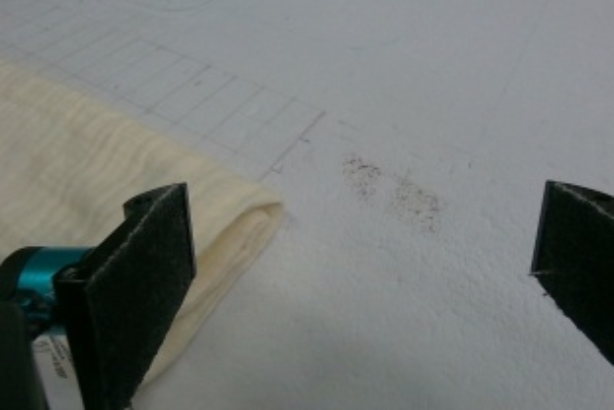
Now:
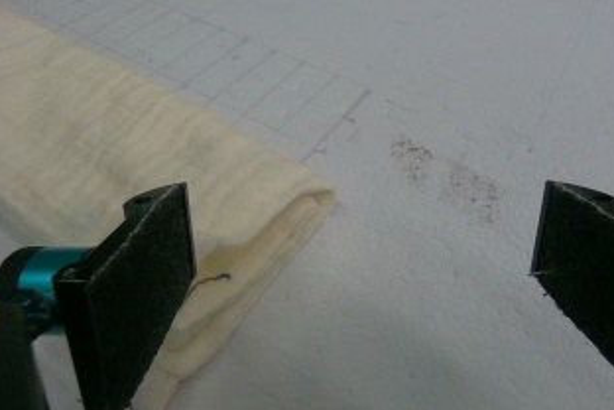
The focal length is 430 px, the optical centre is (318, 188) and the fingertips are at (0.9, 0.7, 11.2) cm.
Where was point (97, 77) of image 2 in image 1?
[56, 108]
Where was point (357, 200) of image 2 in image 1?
[310, 215]
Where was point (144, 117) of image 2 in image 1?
[103, 147]
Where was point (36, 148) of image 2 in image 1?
[0, 180]
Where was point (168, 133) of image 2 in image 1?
[125, 160]
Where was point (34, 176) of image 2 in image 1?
out of view
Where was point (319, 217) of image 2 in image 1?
[271, 229]
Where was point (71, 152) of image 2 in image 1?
[36, 185]
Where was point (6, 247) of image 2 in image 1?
out of view
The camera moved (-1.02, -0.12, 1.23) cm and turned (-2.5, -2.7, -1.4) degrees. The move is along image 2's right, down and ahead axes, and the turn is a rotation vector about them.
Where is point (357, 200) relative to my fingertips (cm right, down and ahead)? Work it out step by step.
Match in image 1: (310, 215)
Lens distortion: small
Corrected for the turn = (310, 215) rotated by (2.5, 2.7, 1.4) degrees = (330, 196)
Shift in x = 330 − 357 = -27 px
Pixels from centre = 330 − 318 = 12 px
Depth = (focal length × move right − pixels from centre × move ahead) / shift = (430 × (-1.02) − 12 × 1.23) / (-27) = (-438.6 − 14.76) / (-27) = -453.36 / (-27) = 16.8 cm
Right of the camera = (x − centre x) × depth / focal length = (357 − 318) × 16.8 / 430 = 1.5 cm
Down from the camera = (y − centre y) × depth / focal length = (200 − 188) × 16.8 / 430 = 0.5 cm
Offset = (right, down, depth) − fingertips = (1.5, 0.5, 16.8) − (0.9, 0.7, 11.2) = (0.6, -0.2, 5.6) cm
Is that point where the fingertips would close? no
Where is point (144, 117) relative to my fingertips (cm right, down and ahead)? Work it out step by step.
Match in image 1: (103, 147)
Lens distortion: small, but the parallax is too slight for a reliable depth
Depth by eye ≈ 16.2 cm
Right of the camera = (x − centre x) × depth / focal length = (144 − 318) × 16.2 / 430 = -6.6 cm
Down from the camera = (y − centre y) × depth / focal length = (117 − 188) × 16.2 / 430 = -2.7 cm
Offset = (right, down, depth) − fingertips = (-6.6, -2.7, 16.2) − (0.9, 0.7, 11.2) = (-7.5, -3.4, 5.0) cm
Is that point where the fingertips would close? no
